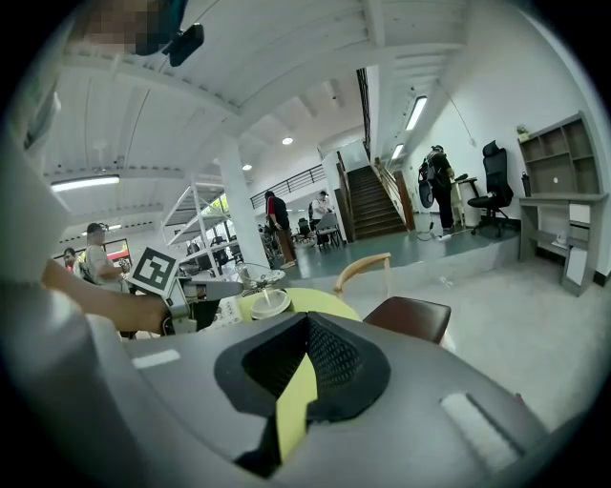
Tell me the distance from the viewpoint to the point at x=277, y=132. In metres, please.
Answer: Estimated at 5.730 metres.
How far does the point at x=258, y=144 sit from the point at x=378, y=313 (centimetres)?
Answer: Close to 807.1 centimetres.
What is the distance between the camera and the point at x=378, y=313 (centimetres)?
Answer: Looks like 60.6 centimetres.
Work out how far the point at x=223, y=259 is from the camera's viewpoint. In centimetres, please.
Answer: It's roughly 347.8 centimetres from the lens.
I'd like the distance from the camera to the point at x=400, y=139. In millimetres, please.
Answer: I'd estimate 3040 millimetres.
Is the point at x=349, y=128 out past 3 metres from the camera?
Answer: yes
